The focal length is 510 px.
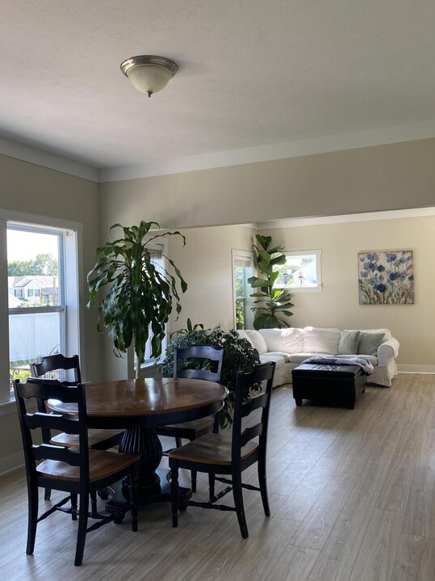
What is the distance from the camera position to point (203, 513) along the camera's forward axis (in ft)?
10.7

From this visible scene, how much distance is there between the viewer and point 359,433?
196 inches

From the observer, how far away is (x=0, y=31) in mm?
2457

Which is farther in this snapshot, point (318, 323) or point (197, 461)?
point (318, 323)

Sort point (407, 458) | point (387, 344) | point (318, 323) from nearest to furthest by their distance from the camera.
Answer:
point (407, 458), point (387, 344), point (318, 323)

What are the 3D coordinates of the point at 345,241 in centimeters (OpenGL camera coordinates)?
(218, 84, -873)

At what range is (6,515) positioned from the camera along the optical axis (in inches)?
130

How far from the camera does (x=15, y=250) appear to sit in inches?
172

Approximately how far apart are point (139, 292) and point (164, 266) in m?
1.70

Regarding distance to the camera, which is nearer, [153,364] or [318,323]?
[153,364]

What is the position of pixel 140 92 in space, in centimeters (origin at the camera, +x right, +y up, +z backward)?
(-49, 126, -329)

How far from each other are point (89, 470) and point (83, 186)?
3.19 metres

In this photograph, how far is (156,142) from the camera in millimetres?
4390

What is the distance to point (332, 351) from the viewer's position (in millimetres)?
7879

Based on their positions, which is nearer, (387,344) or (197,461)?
(197,461)

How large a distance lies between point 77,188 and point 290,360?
168 inches

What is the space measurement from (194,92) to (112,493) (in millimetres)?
2653

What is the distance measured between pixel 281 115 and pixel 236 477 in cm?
250

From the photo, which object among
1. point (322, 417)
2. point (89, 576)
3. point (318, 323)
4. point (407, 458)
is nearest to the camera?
point (89, 576)

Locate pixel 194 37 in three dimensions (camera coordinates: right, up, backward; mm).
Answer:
(-111, 1248, -2546)

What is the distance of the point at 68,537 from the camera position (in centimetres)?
297

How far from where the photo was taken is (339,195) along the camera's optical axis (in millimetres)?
4257

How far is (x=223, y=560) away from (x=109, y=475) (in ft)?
2.43
